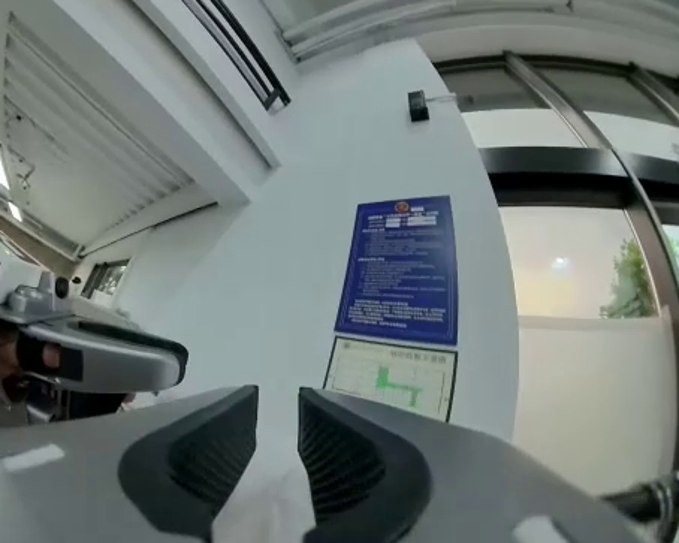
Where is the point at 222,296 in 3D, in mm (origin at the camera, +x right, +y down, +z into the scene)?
(-467, 102, 818)

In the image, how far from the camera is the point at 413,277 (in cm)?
59.4

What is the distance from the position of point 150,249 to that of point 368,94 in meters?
1.95

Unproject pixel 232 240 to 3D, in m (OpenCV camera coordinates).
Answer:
(-0.502, -0.155, 0.986)

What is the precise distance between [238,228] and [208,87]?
28.66 inches

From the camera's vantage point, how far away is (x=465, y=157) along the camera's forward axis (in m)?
0.73

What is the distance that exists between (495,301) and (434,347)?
18.1 cm

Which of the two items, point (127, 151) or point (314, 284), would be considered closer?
point (314, 284)

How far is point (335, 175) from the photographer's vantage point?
0.93 metres

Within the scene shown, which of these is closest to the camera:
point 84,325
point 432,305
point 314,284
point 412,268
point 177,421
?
point 177,421

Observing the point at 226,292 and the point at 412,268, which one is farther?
the point at 226,292

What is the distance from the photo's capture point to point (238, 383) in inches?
23.72

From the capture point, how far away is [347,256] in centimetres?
69.9

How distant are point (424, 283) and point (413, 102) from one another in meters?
0.85

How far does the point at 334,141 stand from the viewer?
1080mm

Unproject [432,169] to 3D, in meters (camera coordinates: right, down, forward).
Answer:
(0.333, -0.348, 0.756)

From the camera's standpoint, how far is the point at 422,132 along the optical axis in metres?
0.87

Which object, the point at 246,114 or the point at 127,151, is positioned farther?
the point at 127,151

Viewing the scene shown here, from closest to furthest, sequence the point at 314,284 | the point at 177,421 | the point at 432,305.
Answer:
the point at 177,421 → the point at 432,305 → the point at 314,284

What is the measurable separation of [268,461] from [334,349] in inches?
13.82

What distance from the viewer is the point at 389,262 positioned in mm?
639

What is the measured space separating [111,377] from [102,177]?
2526 millimetres

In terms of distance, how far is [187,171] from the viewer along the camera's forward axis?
0.94m
